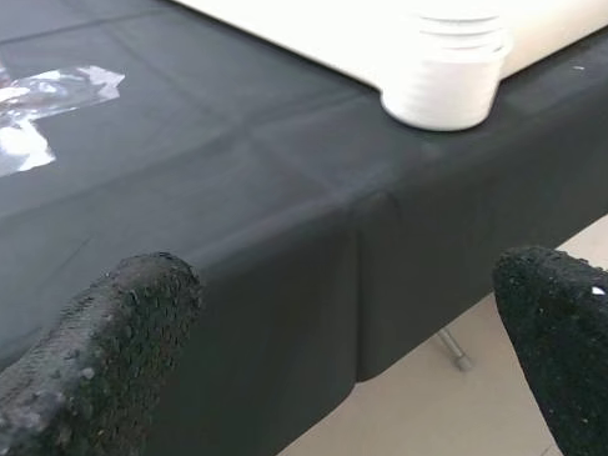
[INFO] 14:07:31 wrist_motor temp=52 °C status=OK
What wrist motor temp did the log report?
52 °C
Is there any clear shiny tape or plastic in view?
Yes, at the left edge.
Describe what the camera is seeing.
Two dark textured gripper fingers are in front of a table draped in a dark cover, with a ridged white cup-like item near its edge, clear shiny film at the left, and a pale floor below.
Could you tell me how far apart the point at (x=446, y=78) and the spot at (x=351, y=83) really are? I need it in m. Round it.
Around 0.08 m, point to point.
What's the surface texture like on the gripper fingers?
They're dark and rough, with a bumpy, mesh-like texture.
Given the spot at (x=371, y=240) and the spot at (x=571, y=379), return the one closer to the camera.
The spot at (x=571, y=379).
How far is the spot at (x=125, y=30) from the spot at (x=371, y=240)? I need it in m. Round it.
Somewhere around 0.26 m.
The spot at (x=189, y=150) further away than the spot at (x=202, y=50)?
no
